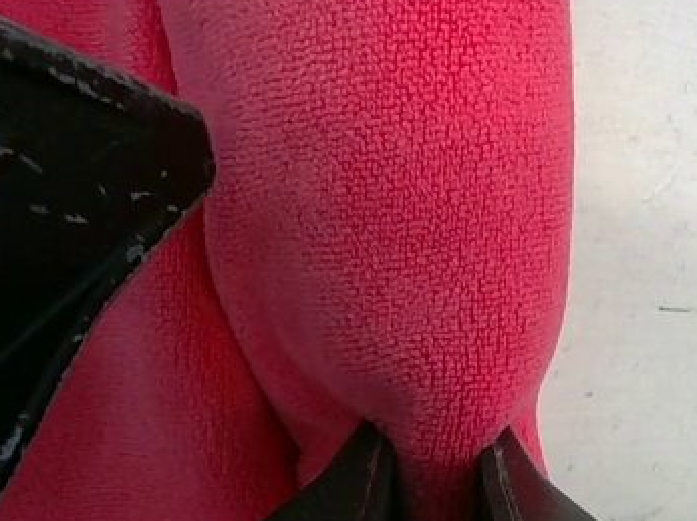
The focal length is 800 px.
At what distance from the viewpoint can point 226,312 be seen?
14.6cm

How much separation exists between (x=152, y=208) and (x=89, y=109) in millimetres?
17

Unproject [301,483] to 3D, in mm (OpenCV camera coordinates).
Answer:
(-9, 43, 152)

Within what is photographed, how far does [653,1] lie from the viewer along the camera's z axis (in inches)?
7.36

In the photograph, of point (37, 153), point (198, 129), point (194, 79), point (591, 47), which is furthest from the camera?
point (591, 47)

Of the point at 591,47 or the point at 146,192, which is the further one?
the point at 591,47

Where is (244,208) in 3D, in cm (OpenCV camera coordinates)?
(-1.6, -0.8, 12.9)

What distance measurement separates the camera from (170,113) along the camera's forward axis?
10.4 centimetres

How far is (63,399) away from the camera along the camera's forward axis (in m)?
0.153

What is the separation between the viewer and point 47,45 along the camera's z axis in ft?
0.272

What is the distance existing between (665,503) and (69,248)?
7.00 inches

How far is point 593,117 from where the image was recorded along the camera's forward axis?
0.614 feet

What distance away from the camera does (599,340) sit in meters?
0.195

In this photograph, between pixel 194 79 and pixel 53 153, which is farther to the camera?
pixel 194 79

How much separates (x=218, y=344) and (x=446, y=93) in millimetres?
66

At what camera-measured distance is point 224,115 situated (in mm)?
129

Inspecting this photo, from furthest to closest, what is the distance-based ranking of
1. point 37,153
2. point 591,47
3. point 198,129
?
point 591,47, point 198,129, point 37,153

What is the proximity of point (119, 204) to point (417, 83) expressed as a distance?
0.151 ft

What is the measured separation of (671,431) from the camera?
0.667 feet

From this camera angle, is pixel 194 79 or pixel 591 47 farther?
pixel 591 47

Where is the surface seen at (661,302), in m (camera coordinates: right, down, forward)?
(0.081, 0.011, 0.198)
